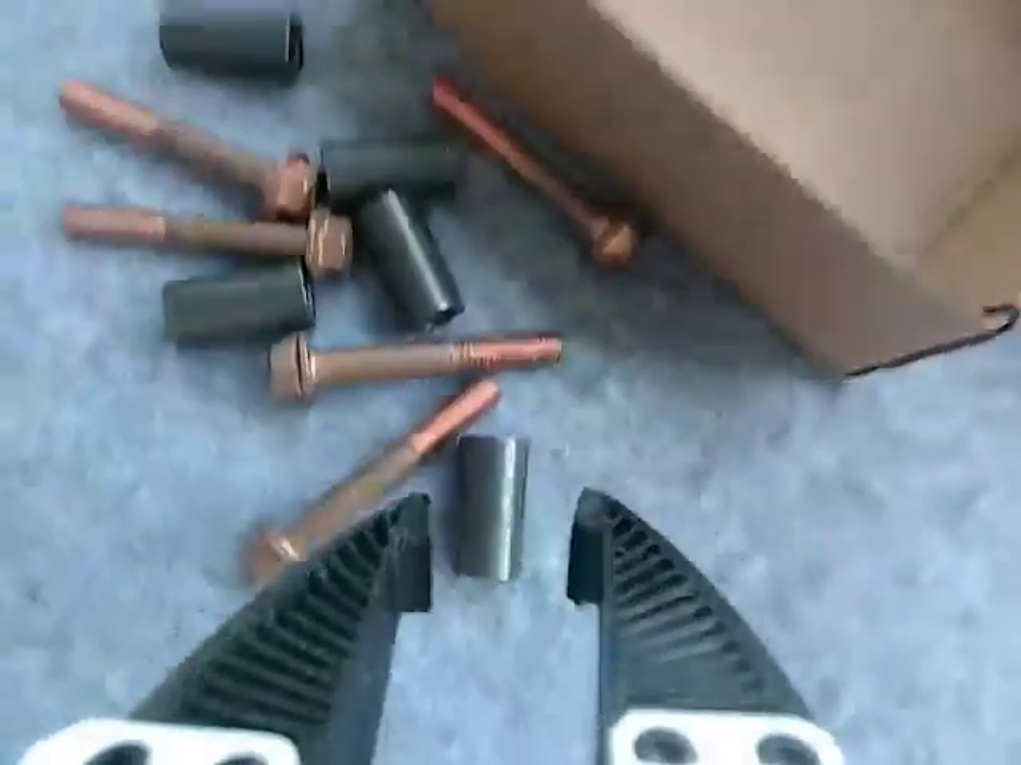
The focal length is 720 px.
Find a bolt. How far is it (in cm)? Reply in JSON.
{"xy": [375, 472], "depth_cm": 18.2}
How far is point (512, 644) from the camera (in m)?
0.185
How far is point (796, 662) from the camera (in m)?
0.190
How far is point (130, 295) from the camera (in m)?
0.193
